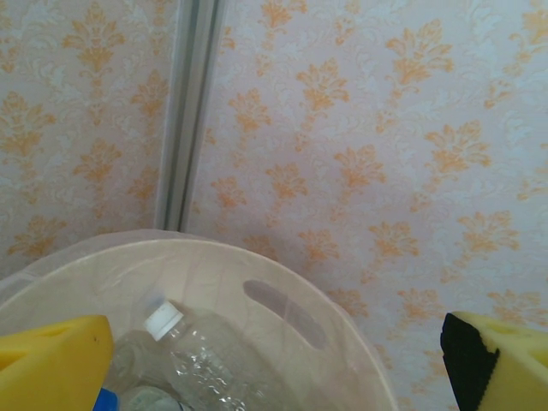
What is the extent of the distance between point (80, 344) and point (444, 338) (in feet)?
0.31

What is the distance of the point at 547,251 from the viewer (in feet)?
1.04

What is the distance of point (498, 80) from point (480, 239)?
154mm

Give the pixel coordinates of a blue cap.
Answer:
(105,401)

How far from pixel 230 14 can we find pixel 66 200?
0.851ft

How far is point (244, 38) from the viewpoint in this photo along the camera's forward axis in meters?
0.36

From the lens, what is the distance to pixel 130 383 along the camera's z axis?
27.4 cm

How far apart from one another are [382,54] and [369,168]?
0.11 metres

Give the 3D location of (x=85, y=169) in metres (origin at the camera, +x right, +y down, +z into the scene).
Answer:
(-0.189, -0.037, 0.343)

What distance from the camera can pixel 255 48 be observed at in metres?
0.36

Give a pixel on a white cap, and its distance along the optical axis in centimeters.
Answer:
(163, 320), 29.7 centimeters

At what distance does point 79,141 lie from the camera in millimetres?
320

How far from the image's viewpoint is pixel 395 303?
16.65 inches

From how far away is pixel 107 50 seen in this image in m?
0.30

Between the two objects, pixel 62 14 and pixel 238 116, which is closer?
pixel 62 14

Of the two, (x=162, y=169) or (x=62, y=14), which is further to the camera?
(x=162, y=169)

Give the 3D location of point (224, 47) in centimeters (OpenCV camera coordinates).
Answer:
(-5.1, -17.9, 37.7)

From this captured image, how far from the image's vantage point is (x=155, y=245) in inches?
10.65
